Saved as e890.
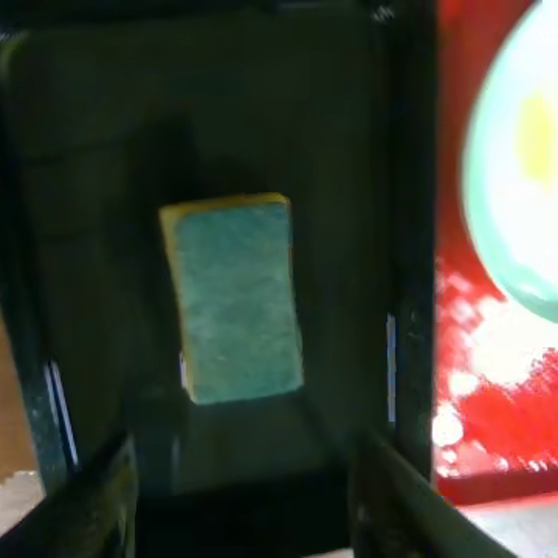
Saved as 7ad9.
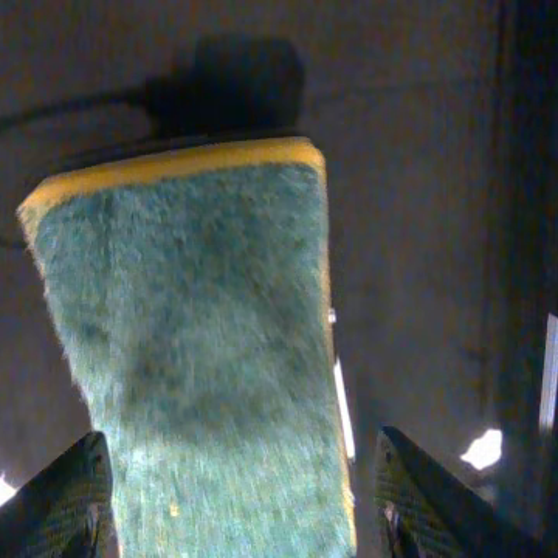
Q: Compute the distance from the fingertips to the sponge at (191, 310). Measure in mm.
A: roughly 30 mm
